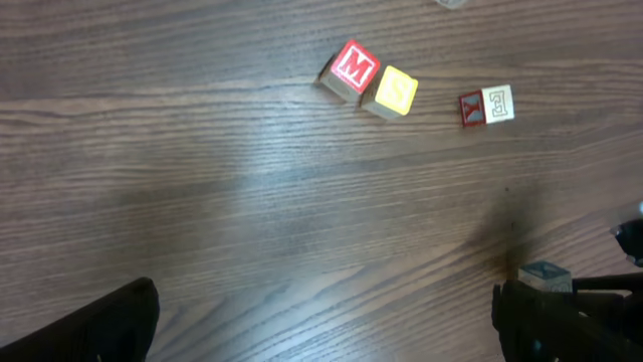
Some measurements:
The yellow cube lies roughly 7 in from the fingertips.
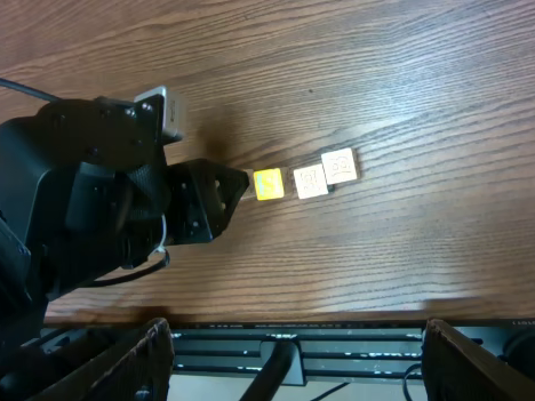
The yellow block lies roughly 12 in from the fingertips.
